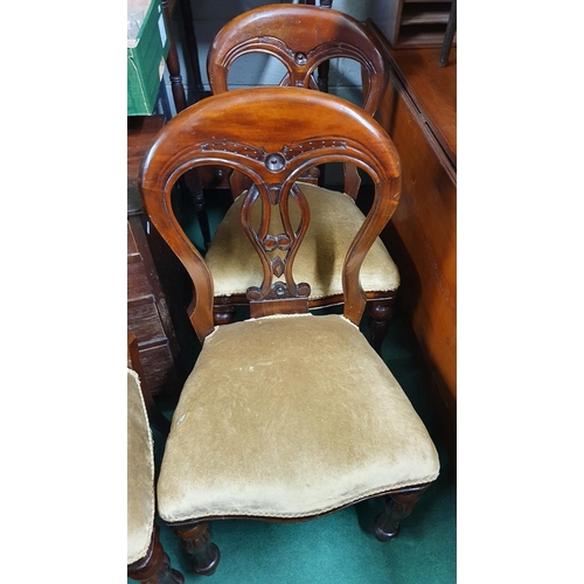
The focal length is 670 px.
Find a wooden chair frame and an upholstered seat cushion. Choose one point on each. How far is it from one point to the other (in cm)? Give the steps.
Wooden chair frame: at (272, 172), depth ≈ 114.3 cm
Upholstered seat cushion: at (289, 424), depth ≈ 115.4 cm
Difference in the image plane ≈ 43.0 cm
Depth difference = 115.4 − 114.3 = 1.1 cm
Straight-line distance = √(difference in the image plane² + depth difference²) = √(43.0² + 1.1²) = 43.0 cm
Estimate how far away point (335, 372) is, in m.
1.235
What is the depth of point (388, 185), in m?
1.148
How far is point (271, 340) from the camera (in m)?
1.294
